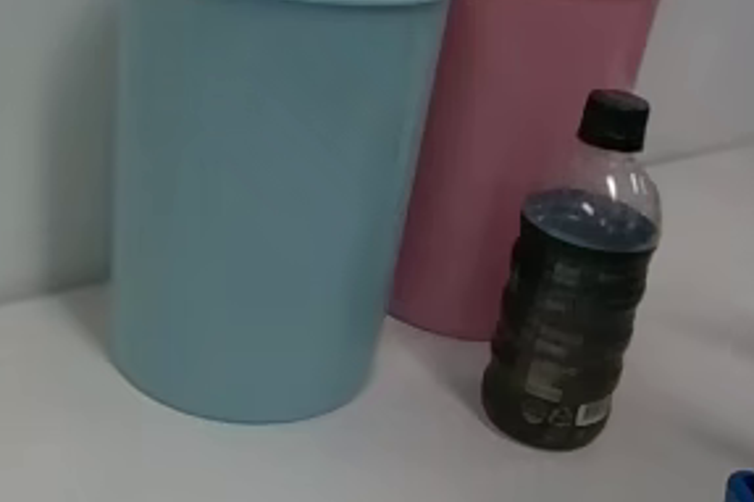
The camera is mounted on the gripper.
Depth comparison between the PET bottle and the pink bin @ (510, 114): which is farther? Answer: The pink bin.
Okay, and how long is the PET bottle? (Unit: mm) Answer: 179 mm.
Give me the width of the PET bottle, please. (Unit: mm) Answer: 64 mm.
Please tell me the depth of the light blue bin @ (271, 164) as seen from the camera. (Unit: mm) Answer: 442 mm.
